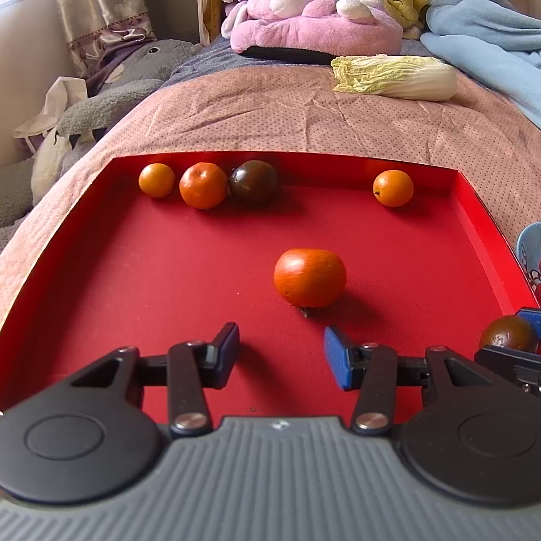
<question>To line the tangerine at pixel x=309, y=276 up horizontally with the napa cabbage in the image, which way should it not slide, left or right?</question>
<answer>left</answer>
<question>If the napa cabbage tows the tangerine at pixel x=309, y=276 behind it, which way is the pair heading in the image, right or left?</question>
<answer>right</answer>
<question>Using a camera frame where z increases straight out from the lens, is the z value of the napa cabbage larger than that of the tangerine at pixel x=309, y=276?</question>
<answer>yes</answer>
